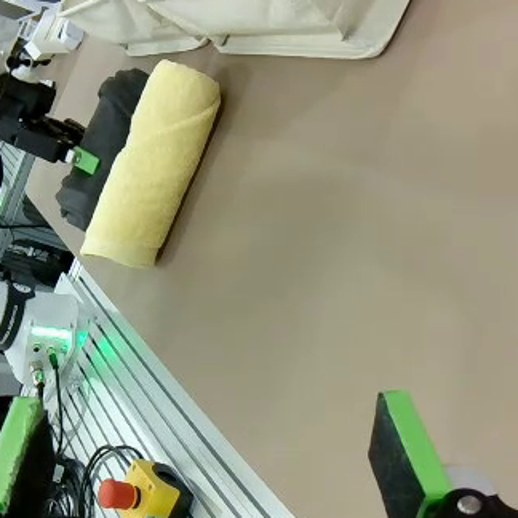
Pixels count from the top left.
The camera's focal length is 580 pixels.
Lengthwise, the yellow towel @ (175, 117) comes in at around 20.7 cm.
The real width of the yellow towel @ (175, 117) is roughly 7.5 cm.
The distance between the lens and the yellow towel @ (175, 117) is 55.7 cm.
